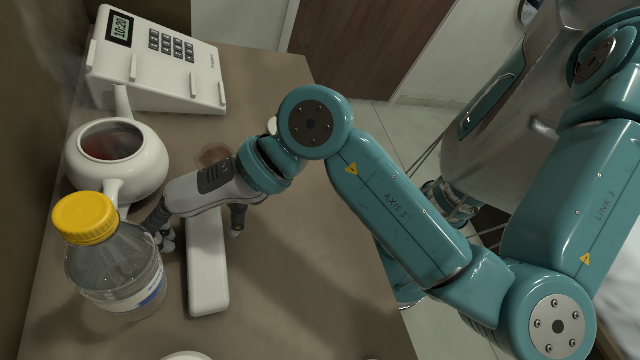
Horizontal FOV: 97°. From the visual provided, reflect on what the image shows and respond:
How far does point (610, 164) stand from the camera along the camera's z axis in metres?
0.277

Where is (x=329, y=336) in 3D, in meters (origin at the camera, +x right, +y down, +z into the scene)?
(0.013, 0.213, 0.388)

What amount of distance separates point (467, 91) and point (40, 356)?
2640 millimetres

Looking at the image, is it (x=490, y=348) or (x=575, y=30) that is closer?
(x=575, y=30)

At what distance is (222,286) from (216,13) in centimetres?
135.4

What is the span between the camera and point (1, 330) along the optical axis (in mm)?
263

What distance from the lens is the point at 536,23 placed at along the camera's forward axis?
21.97 inches

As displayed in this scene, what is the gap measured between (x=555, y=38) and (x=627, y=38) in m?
0.135

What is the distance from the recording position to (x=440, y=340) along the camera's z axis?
4.087 ft

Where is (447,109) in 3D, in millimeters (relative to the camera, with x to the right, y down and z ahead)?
(1068, -590, 2387)

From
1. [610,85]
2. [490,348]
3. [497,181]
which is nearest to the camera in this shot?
[610,85]

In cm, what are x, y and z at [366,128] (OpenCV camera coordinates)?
(30.8, -34.1, 188.9)

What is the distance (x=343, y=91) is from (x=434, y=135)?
0.760 meters

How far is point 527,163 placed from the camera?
0.496 m

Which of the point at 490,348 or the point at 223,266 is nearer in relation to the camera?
the point at 223,266

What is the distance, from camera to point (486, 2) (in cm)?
163.4

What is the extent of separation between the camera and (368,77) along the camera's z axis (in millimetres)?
1885

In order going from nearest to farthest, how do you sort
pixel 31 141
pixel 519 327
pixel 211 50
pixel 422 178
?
pixel 519 327 < pixel 31 141 < pixel 211 50 < pixel 422 178

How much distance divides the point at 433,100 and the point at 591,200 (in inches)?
85.83

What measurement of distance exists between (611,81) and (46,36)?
0.678 metres

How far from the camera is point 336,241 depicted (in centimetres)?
47.3

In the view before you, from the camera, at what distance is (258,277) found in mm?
400

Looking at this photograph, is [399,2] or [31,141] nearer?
[31,141]
